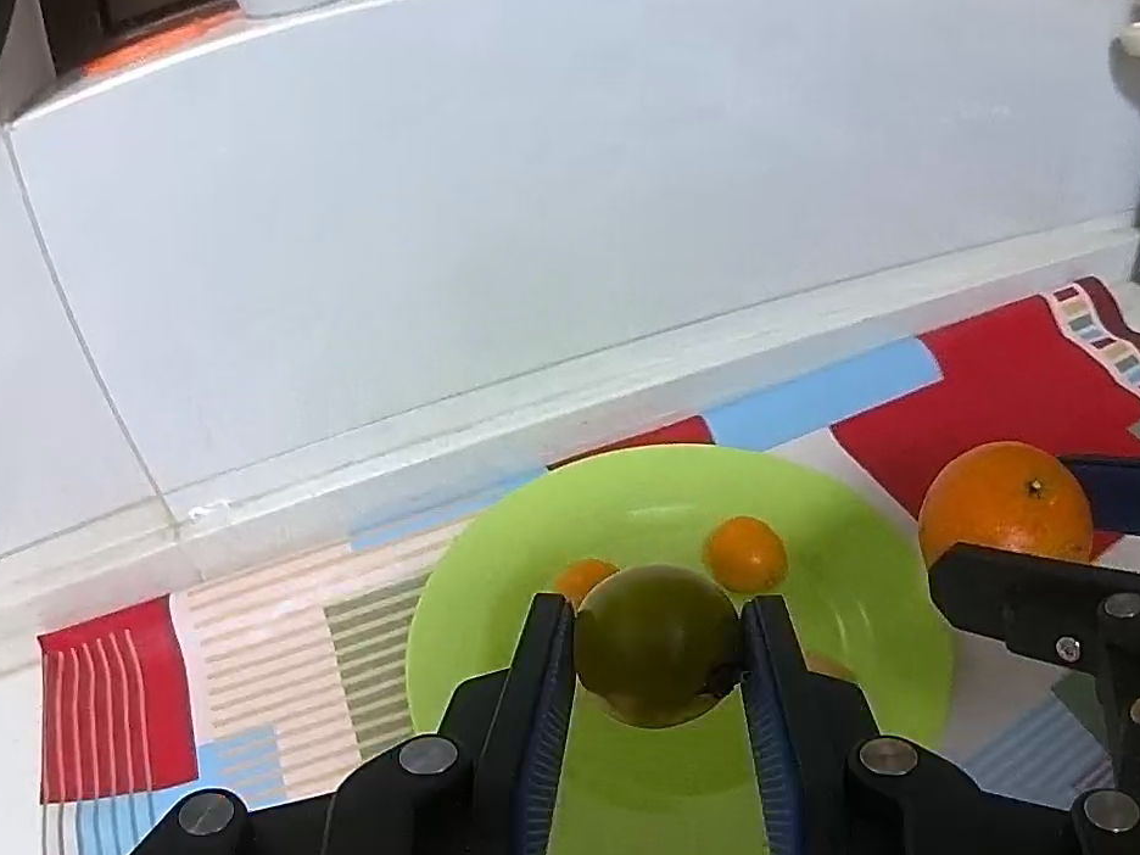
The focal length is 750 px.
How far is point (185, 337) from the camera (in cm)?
26.4
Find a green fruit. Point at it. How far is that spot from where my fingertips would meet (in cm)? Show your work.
Where the fingertips would meet: at (655, 620), depth ≈ 13.1 cm
Green fruit: at (654, 630), depth ≈ 11.1 cm
Ahead = object depth - fingertip depth = 11.1 - 13.1 = -2.0 cm
Right of the fingertips ≈ 0.0 cm
Down from the fingertips ≈ -0.4 cm
Straight-line distance = √(ahead² + right² + down²) = √((-2.0)² + 0.0² + (-0.4)²) = 2.0 cm
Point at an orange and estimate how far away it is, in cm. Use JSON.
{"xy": [1006, 492], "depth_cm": 14.3}
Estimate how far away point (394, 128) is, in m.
0.261
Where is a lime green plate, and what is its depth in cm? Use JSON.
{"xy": [654, 811], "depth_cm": 23.9}
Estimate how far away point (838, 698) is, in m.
0.096
